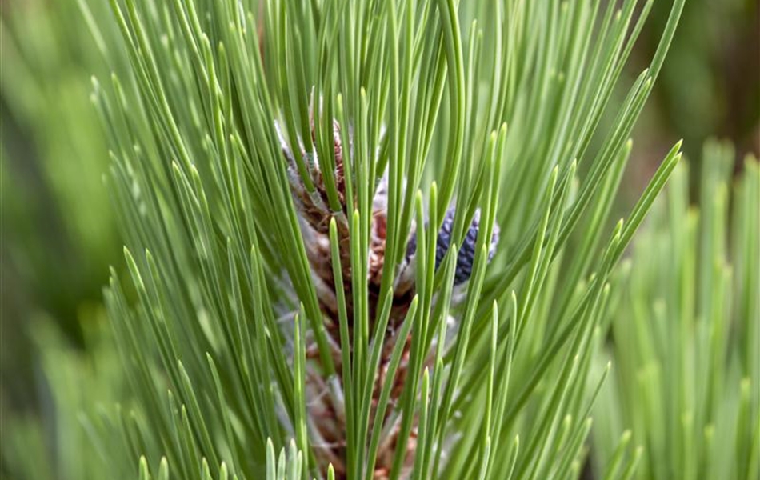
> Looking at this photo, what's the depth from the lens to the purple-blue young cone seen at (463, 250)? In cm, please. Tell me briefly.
Depth: 36 centimeters.
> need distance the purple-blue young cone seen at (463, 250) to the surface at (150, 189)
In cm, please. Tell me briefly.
It comes to 7 centimeters.
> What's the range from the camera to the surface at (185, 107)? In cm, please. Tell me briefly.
About 37 centimeters from the camera.
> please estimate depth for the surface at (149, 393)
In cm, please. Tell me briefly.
It's about 38 centimeters away.
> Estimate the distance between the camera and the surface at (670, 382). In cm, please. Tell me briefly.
Roughly 46 centimeters.
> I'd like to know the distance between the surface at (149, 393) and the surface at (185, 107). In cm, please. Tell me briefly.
It comes to 7 centimeters.
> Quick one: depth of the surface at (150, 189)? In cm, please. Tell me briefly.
36 centimeters, roughly.
